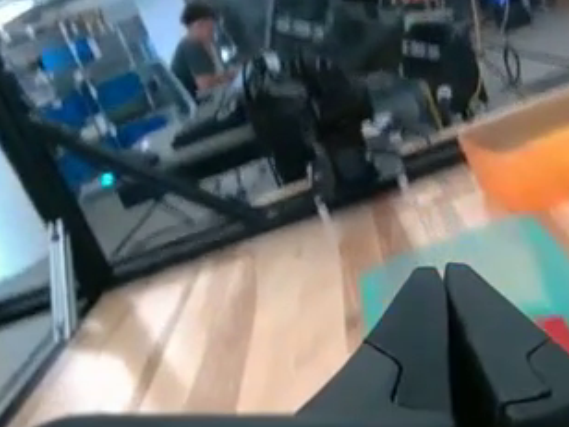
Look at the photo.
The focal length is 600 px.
- I'm wondering how far the spot at (x=63, y=61) is from the spot at (x=497, y=280).
(A) 403.5 cm (B) 254.7 cm
- A
- Give me the range from the camera to the spot at (x=503, y=176).
(A) 53.7 cm (B) 36.3 cm
- A
- Farther one, the spot at (x=497, y=280) or the spot at (x=143, y=10)?
(A) the spot at (x=497, y=280) (B) the spot at (x=143, y=10)
- B
- The spot at (x=442, y=300) and the spot at (x=63, y=61): which of them is farther from the lens?
(A) the spot at (x=63, y=61) (B) the spot at (x=442, y=300)
- A
- From where this photo was taken, how far away is the spot at (x=74, y=58)?
(A) 400.0 cm (B) 3697.0 cm (C) 839.4 cm (D) 1761.6 cm
- A
